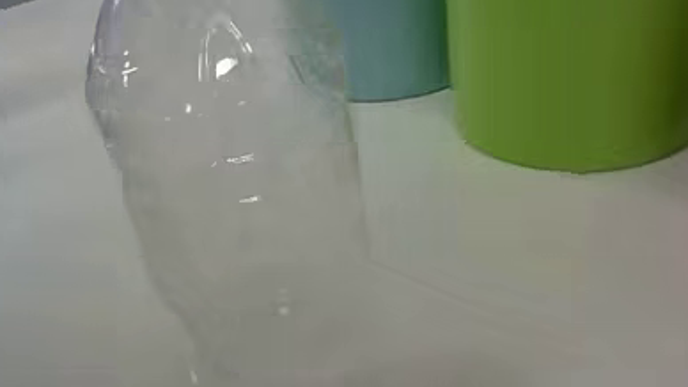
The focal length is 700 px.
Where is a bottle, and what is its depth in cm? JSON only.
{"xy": [227, 126], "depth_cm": 14.4}
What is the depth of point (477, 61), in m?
0.384
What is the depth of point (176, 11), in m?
0.135
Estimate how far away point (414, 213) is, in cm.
37.4
